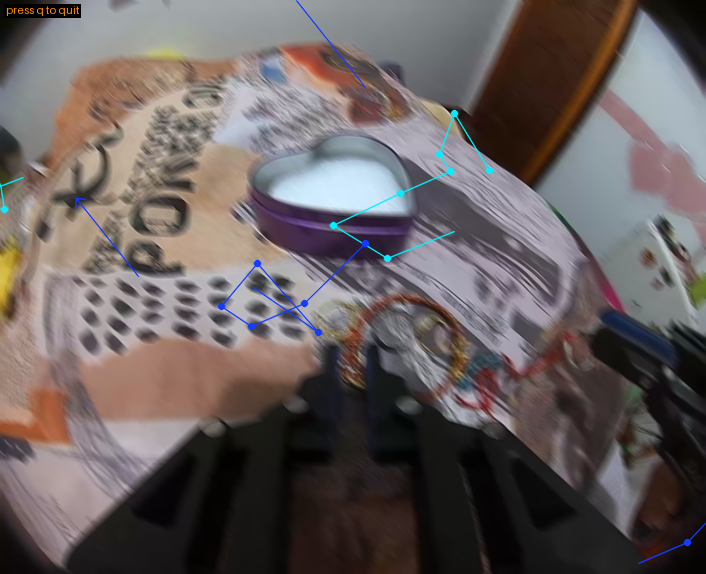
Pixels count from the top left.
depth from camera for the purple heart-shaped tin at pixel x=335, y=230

About 138 millimeters

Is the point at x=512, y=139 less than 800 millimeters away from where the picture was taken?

No

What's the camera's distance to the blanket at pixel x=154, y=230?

About 134 millimeters

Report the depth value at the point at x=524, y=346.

About 138 millimeters

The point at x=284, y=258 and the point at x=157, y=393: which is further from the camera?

The point at x=284, y=258

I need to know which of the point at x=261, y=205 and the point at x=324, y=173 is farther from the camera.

The point at x=324, y=173

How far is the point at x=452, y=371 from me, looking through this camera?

About 125 millimeters

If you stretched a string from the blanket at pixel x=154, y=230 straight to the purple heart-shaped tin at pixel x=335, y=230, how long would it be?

About 115 millimeters

